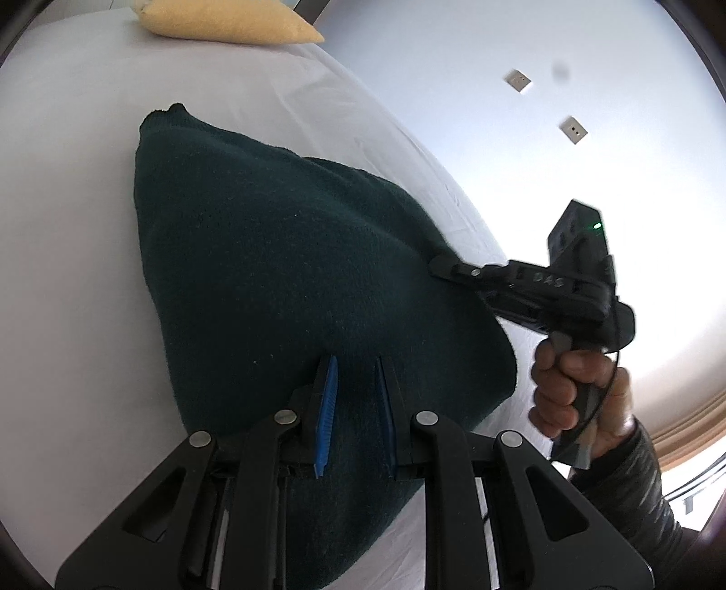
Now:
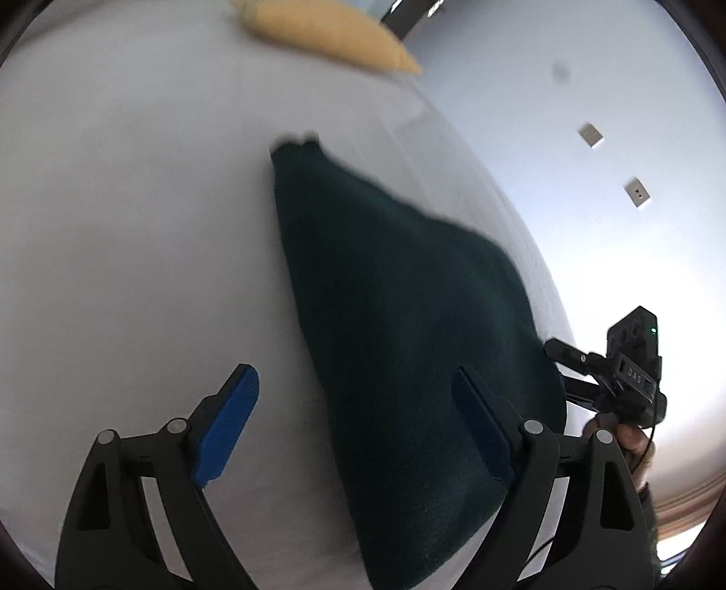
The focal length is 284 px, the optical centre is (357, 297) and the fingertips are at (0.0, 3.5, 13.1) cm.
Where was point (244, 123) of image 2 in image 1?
[124, 112]
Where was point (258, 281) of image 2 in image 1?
[116, 255]
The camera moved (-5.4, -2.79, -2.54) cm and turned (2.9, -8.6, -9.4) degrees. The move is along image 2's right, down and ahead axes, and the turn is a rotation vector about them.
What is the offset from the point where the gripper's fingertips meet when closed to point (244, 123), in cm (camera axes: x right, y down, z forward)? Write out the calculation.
In image 1: (124, 112)
Lens distortion: too large to triangulate
Depth ≈ 21.9 cm
Right of the camera ≈ -10.8 cm
Down from the camera ≈ -16.7 cm
From the fingertips = (right, down, depth) - fingertips = (-10.8, -16.7, 21.9) - (0.0, 3.5, 13.1) = (-10.8, -20.2, 8.8) cm
Would closing now pinch that exact spot? no
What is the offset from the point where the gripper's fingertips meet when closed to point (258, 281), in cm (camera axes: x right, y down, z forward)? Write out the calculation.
In image 1: (116, 255)
Lens distortion: too large to triangulate
Depth ≈ 16.4 cm
Right of the camera ≈ -5.9 cm
Down from the camera ≈ -1.0 cm
From the fingertips = (right, down, depth) - fingertips = (-5.9, -1.0, 16.4) - (0.0, 3.5, 13.1) = (-5.9, -4.5, 3.3) cm
Would closing now pinch that exact spot? no
